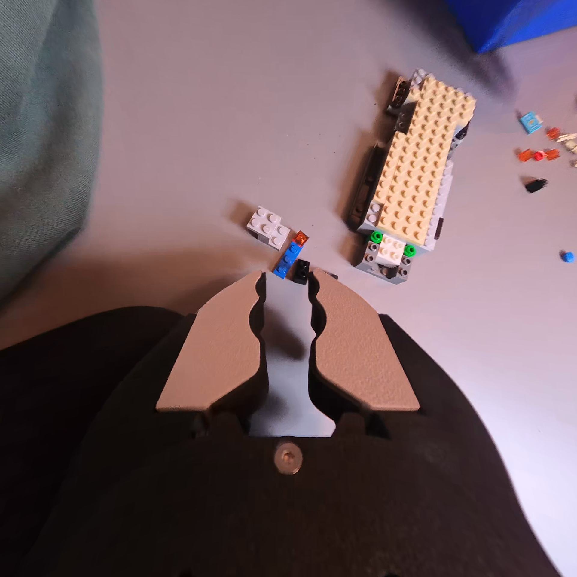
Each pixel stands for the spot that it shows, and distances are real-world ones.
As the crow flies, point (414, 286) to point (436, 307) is 2 centimeters.
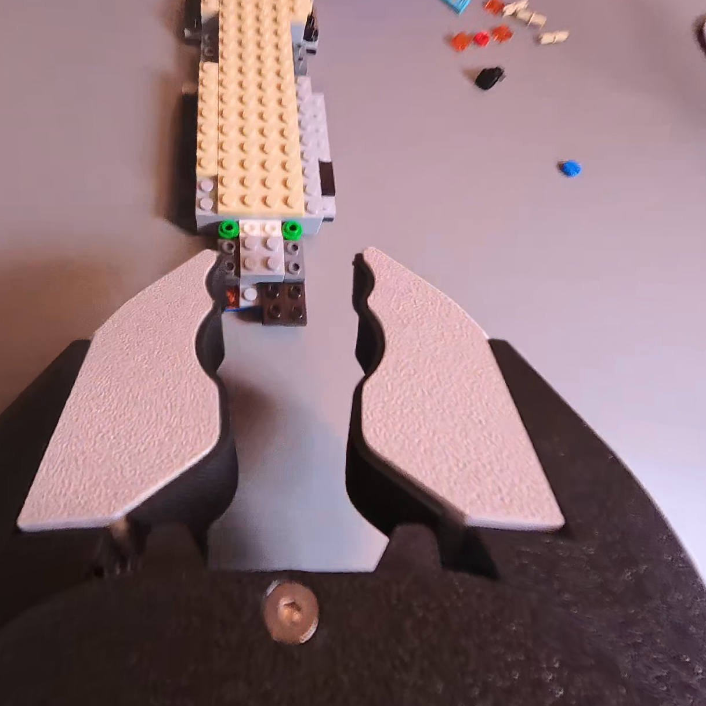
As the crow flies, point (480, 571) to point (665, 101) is 30 centimeters.
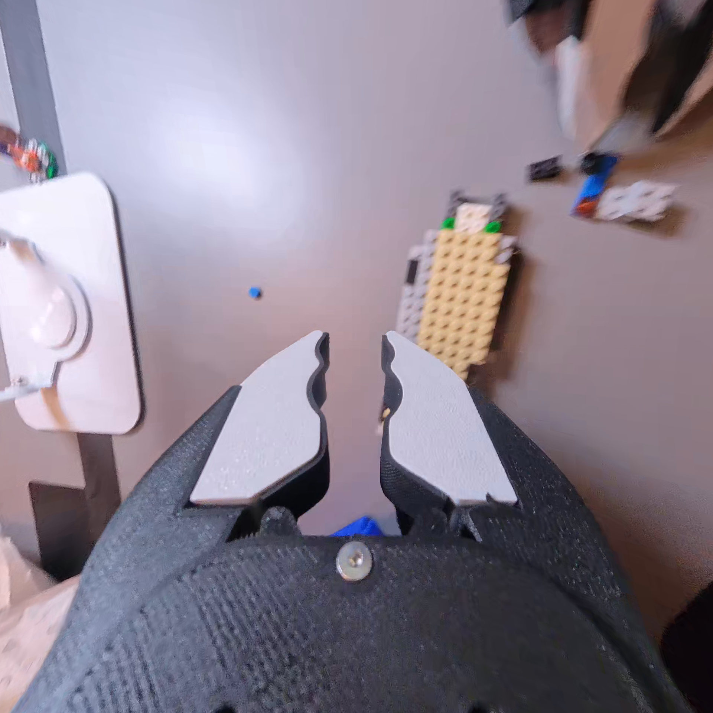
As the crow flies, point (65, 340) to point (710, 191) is 47 centimeters.
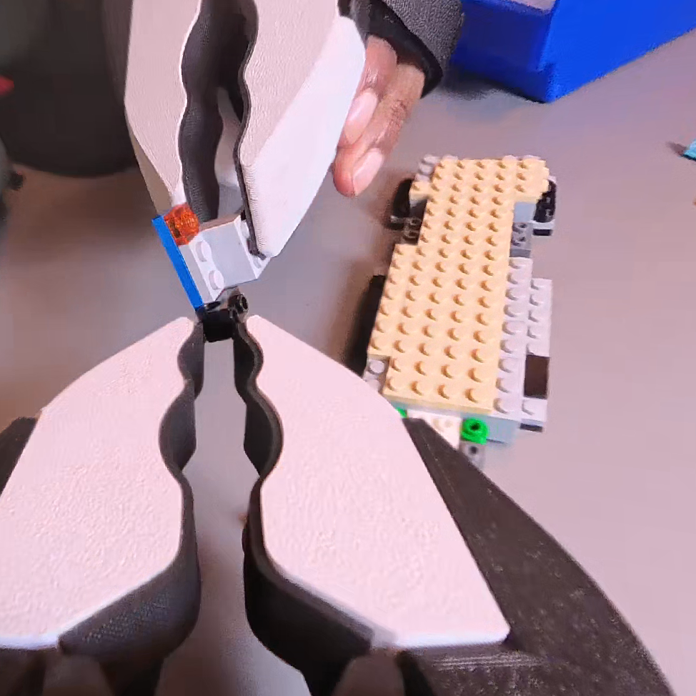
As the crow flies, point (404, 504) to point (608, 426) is 14 centimeters.
